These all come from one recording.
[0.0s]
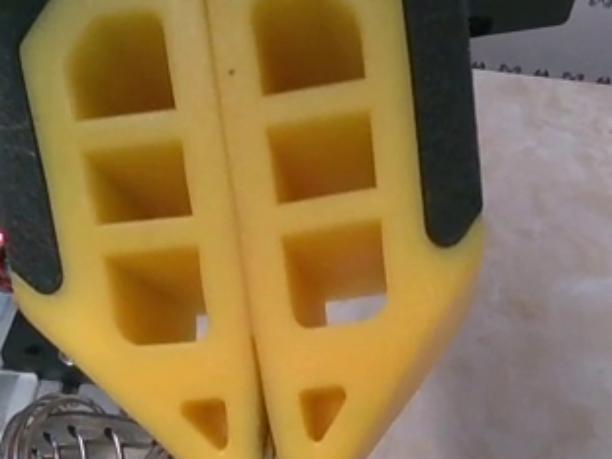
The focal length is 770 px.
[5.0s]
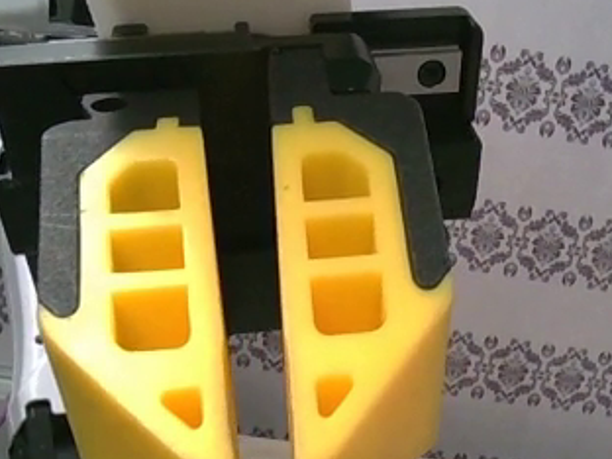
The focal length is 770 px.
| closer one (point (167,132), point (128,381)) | point (128,381) |
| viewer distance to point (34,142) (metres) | 0.148 |
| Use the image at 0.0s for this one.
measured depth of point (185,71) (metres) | 0.081 |
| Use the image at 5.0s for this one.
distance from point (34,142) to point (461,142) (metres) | 0.086 |
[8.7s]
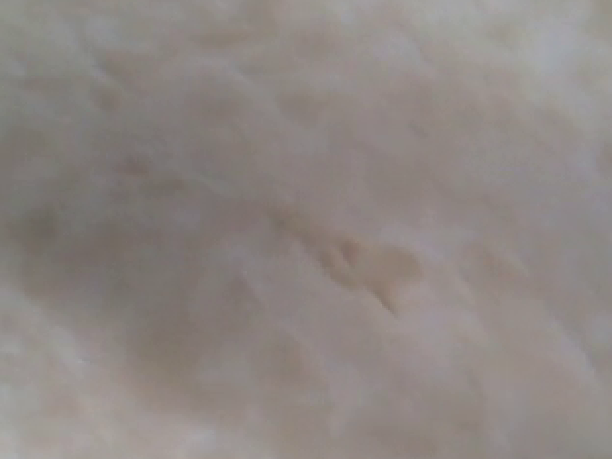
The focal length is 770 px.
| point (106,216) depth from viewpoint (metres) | 0.379 |
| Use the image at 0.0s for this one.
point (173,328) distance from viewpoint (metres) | 0.094 |
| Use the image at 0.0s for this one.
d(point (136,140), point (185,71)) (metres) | 0.009 |
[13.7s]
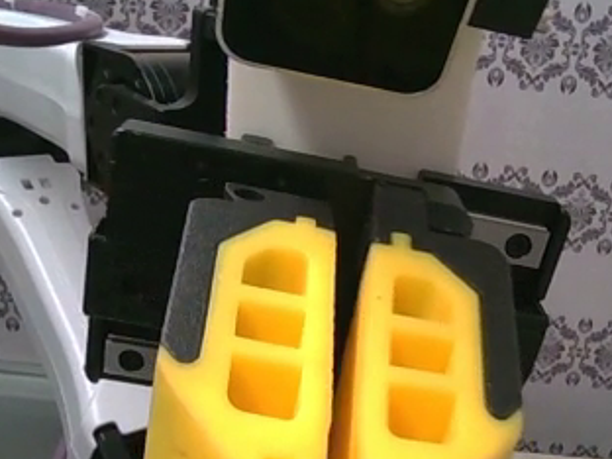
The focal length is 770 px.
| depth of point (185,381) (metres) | 0.106 |
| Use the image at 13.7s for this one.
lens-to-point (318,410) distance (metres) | 0.106 |
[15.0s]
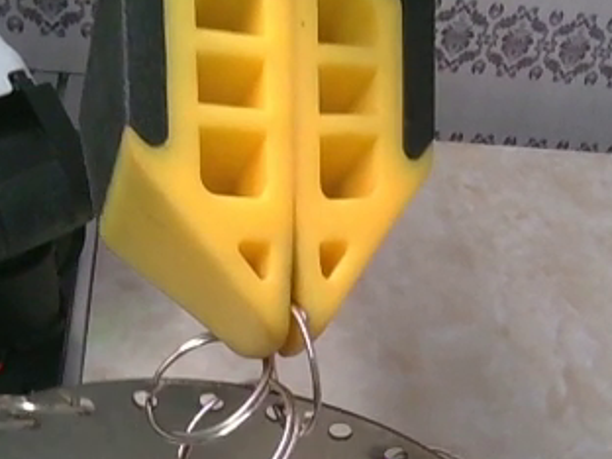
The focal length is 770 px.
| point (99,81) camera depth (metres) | 0.127 |
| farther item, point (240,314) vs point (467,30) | point (467,30) |
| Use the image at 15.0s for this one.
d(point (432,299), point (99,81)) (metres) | 0.429 |
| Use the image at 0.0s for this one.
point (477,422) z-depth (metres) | 0.375 |
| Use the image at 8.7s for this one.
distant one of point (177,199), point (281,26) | point (281,26) |
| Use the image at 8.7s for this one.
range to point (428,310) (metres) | 0.295 |
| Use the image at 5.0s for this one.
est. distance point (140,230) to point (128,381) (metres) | 0.025 |
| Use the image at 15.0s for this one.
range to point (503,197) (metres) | 0.650 |
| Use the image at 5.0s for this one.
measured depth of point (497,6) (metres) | 0.665 |
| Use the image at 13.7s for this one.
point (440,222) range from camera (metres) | 0.145 |
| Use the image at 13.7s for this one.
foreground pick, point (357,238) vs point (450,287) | point (450,287) |
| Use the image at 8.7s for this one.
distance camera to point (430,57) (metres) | 0.385 |
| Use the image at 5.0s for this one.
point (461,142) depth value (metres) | 0.164 |
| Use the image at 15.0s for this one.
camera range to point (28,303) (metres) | 0.409 |
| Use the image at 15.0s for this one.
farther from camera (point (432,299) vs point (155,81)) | point (432,299) |
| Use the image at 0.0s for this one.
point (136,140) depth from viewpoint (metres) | 0.081 |
